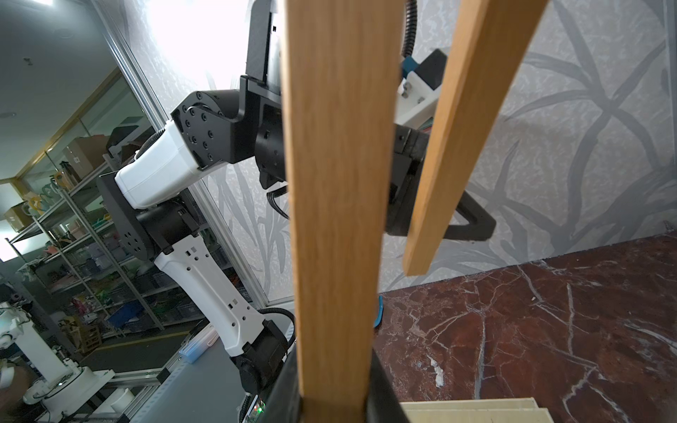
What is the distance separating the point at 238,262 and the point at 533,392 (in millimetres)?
723

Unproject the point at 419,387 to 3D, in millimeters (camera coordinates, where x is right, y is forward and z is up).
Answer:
(138, 369, -253)

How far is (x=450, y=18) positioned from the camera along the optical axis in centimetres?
43.9

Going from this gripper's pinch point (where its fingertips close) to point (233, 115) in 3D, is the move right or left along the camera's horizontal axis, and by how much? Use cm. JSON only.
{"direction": "left", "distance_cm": 8.6}

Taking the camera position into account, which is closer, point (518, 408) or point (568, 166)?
point (518, 408)

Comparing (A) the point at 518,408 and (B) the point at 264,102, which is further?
(A) the point at 518,408

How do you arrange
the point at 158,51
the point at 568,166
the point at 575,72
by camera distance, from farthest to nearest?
the point at 158,51, the point at 568,166, the point at 575,72

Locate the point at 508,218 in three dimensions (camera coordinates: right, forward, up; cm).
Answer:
(39.9, 53.3, -1.2)

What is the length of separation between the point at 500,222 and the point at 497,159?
0.447 ft

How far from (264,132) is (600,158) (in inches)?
24.56

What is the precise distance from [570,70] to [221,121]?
1.936 ft

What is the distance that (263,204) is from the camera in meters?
0.697

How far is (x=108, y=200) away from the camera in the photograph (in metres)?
0.326

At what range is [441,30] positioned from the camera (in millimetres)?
449

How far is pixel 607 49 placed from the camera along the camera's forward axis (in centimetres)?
40.3

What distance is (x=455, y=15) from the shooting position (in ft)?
1.434

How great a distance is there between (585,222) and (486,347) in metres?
0.356

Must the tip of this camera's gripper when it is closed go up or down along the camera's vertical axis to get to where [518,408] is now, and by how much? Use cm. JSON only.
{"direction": "down", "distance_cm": 17.4}

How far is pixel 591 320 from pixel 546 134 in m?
0.314

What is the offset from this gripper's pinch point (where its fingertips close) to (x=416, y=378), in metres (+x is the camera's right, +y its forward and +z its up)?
(0.138, 0.289, -0.198)

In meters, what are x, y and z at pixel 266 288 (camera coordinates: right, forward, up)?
(-0.219, 0.812, -0.240)

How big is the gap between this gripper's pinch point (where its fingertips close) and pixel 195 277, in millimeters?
351

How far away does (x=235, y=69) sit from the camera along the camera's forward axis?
0.578 metres

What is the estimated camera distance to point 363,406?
65 millimetres

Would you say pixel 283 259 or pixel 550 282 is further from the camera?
pixel 283 259

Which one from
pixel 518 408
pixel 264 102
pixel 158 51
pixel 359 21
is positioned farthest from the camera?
pixel 158 51

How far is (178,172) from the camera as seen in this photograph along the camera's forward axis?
27.0 cm
